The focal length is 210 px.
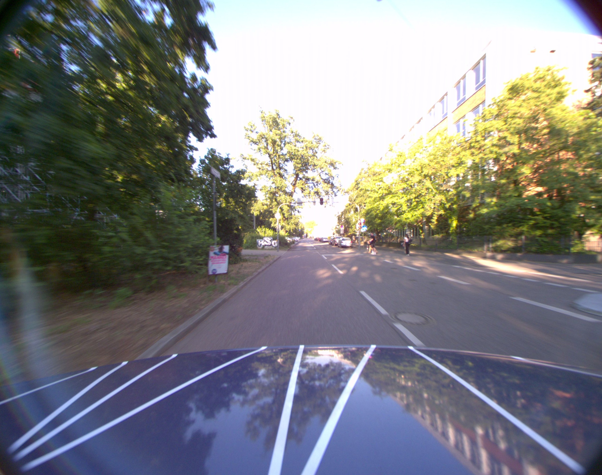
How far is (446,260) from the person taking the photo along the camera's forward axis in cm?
1356

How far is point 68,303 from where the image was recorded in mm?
4487

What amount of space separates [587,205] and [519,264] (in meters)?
3.94

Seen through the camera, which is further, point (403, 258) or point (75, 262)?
point (403, 258)

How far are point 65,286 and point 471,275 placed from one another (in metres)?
13.1

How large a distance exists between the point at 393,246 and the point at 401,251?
6771 millimetres

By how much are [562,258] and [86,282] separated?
20.0 meters

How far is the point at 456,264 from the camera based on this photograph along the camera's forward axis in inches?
475

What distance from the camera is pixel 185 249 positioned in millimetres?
4853

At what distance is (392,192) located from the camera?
76.2 feet

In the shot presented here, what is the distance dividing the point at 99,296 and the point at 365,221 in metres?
24.3

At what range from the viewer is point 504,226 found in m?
12.5

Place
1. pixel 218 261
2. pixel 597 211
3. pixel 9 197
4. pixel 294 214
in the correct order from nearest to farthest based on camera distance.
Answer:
pixel 9 197
pixel 218 261
pixel 597 211
pixel 294 214

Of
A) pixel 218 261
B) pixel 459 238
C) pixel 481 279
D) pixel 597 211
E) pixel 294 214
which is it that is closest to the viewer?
pixel 218 261

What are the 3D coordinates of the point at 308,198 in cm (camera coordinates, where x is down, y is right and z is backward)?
(-654, 102, -3359)

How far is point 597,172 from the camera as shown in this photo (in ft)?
37.9

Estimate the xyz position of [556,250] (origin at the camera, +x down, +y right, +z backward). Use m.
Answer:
(0.56, 13.54, -11.25)

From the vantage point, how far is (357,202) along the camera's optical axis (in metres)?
32.8

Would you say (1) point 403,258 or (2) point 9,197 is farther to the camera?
(1) point 403,258

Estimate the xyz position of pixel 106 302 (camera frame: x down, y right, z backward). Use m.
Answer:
(1.37, -4.29, -4.65)

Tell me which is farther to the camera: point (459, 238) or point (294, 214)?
point (294, 214)

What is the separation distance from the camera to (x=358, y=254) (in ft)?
63.1

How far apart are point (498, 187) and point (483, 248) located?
482 cm
